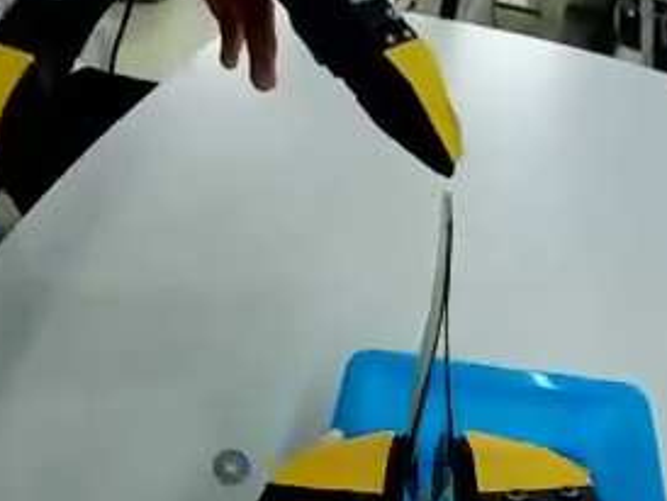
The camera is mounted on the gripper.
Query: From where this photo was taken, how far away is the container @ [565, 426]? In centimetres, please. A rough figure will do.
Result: About 20 centimetres.
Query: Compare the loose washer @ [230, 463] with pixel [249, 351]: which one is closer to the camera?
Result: The loose washer @ [230, 463].
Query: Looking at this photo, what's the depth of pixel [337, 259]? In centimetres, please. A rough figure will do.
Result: About 31 centimetres.
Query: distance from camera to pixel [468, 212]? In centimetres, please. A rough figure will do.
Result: About 35 centimetres.
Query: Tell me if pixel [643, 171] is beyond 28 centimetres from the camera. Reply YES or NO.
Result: YES.
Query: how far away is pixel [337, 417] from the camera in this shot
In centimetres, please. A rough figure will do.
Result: About 18 centimetres.
